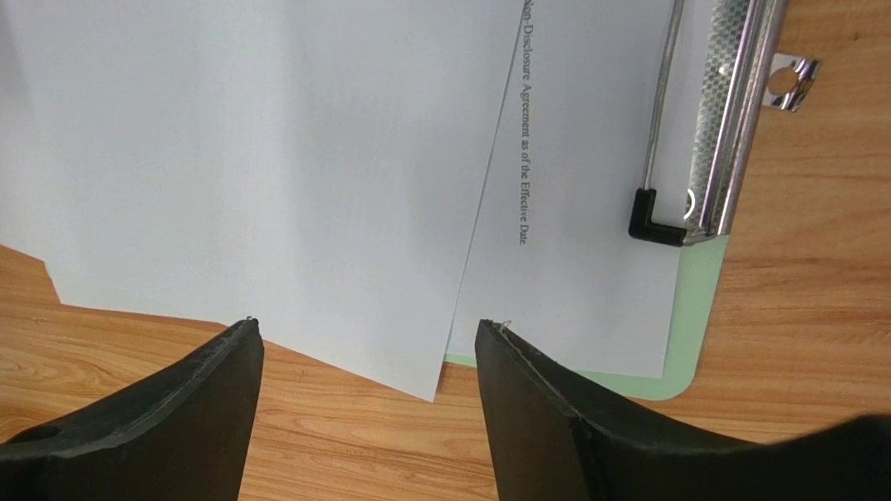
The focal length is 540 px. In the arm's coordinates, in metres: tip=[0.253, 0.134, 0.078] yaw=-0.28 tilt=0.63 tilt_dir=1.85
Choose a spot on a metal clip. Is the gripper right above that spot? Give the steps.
Metal clip: at (805, 66)
Spot straight below the gripper: (429, 261)
Error right in the image ~ 0.104 m
Error up in the image ~ 0.068 m
Image right, in the arm's axes = (cos(yaw), sin(yaw)) = (cos(-0.28), sin(-0.28)) = (0.961, -0.276)
Image up, in the arm's axes = (-sin(yaw), cos(yaw)) = (0.276, 0.961)
Move = error right * image right + error up * image up = 0.104 * (0.961, -0.276) + 0.068 * (0.276, 0.961) = (0.119, 0.037) m
New position = tip + move = (0.253, 0.134) + (0.119, 0.037) = (0.372, 0.171) m
Distance to move = sqrt(0.119**2 + 0.037**2) = 0.125 m
Lined up (within 0.02 m)? 0.125 >= 0.02, so no
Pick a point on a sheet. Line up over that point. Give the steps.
Sheet: at (229, 126)
Spot straight below the gripper: (429, 261)
Error right in the image ~ -0.085 m
Error up in the image ~ 0.048 m
Image right, in the arm's axes = (cos(yaw), sin(yaw)) = (cos(-0.28), sin(-0.28)) = (0.961, -0.276)
Image up, in the arm's axes = (-sin(yaw), cos(yaw)) = (0.276, 0.961)
Move = error right * image right + error up * image up = -0.085 * (0.961, -0.276) + 0.048 * (0.276, 0.961) = (-0.068, 0.070) m
New position = tip + move = (0.253, 0.134) + (-0.068, 0.070) = (0.185, 0.204) m
Distance to move = sqrt((-0.068)**2 + 0.070**2) = 0.098 m
Lined up to begin with (within 0.02 m)? 0.098 >= 0.02, so no
